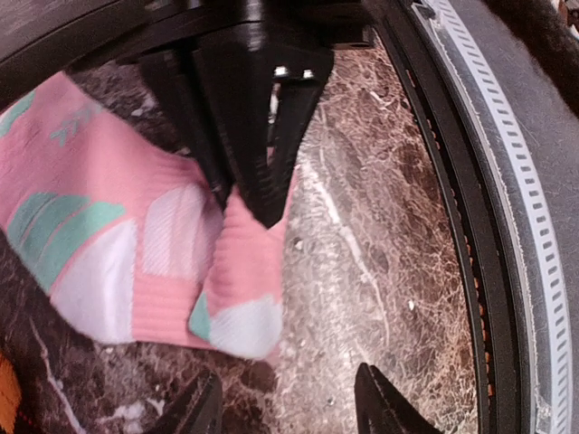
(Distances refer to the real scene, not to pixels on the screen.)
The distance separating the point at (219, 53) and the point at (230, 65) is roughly 0.2 inches.
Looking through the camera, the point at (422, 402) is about 5.6 inches away.
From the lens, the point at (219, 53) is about 3.1 inches away.
